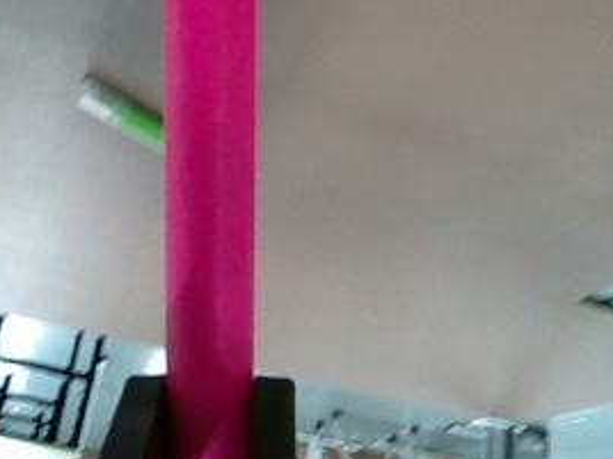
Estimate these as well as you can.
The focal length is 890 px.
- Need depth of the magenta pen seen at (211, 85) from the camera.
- ~0.132 m
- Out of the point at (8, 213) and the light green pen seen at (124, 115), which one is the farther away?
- the point at (8, 213)
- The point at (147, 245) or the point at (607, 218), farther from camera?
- the point at (147, 245)
